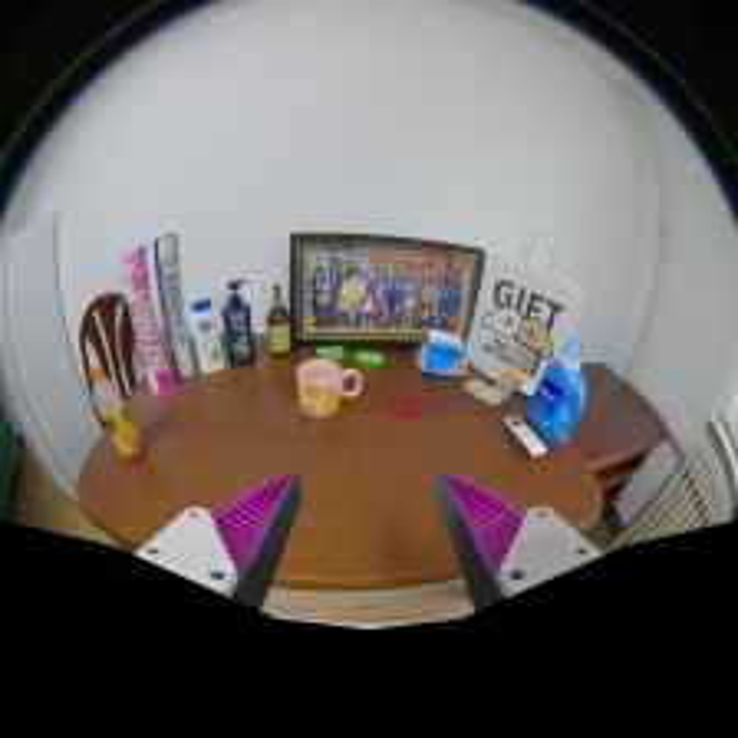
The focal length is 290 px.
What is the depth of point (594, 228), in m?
0.862
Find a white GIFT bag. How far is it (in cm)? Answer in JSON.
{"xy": [525, 317], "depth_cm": 69.9}
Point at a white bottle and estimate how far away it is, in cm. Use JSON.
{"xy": [209, 347], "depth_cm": 69.2}
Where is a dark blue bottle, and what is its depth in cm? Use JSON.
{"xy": [235, 317], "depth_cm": 69.7}
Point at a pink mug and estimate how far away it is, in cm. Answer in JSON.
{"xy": [321, 383], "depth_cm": 58.1}
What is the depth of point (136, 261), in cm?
43.3
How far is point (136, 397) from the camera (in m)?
0.596
